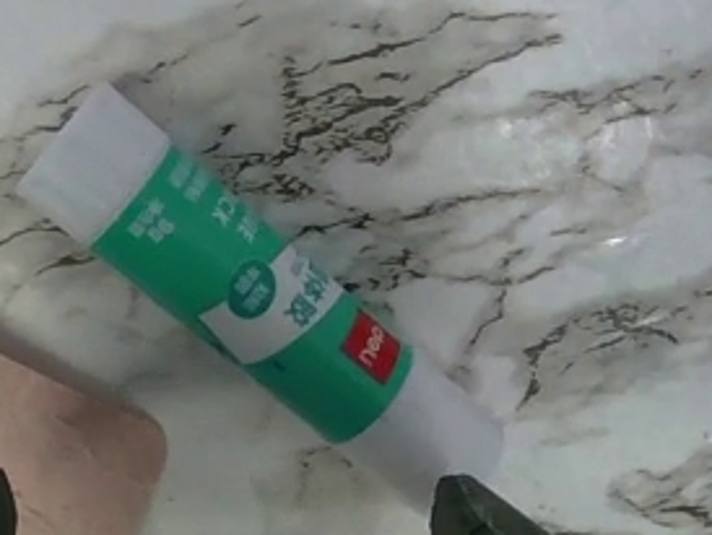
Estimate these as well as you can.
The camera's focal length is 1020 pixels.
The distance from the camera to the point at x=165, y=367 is 6.5 in.
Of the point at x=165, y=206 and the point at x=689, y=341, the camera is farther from the point at x=689, y=341.
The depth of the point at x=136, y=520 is 6.8 in.
